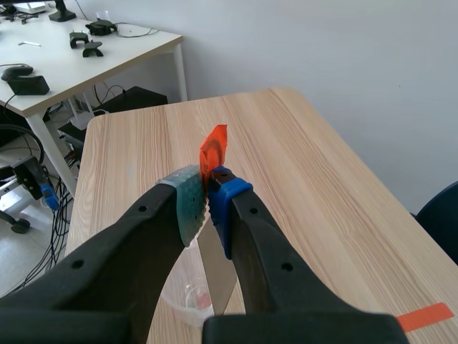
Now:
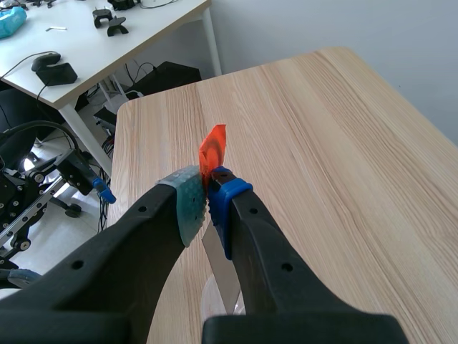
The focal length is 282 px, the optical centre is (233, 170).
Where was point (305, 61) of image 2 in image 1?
[259, 96]
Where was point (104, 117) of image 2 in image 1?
[68, 132]
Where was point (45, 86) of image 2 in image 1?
[15, 95]
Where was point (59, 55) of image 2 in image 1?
[31, 68]
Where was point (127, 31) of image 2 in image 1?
[102, 55]
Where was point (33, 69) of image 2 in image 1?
[3, 78]
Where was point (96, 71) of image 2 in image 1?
[69, 86]
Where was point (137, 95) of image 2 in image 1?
[105, 113]
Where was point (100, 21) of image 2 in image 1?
[76, 42]
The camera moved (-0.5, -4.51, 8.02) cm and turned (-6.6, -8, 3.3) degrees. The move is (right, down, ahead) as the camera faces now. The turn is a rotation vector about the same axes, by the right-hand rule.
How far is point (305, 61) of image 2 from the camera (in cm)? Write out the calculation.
Match in image 1: (259, 96)
Lens distortion: small
With the camera's turn undone = (259, 96) rotated by (6.6, 8, -3.3) degrees = (296, 55)
Shift in x = 296 - 305 = -9 px, too small to triangulate
Depth: about 69.0 cm
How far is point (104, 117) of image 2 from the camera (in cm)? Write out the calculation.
Match in image 1: (68, 132)
Lens distortion: small
With the camera's turn undone = (68, 132) rotated by (6.6, 8, -3.3) degrees = (112, 110)
Shift in x = 112 - 104 = 8 px, too small to triangulate
Depth: about 110.2 cm
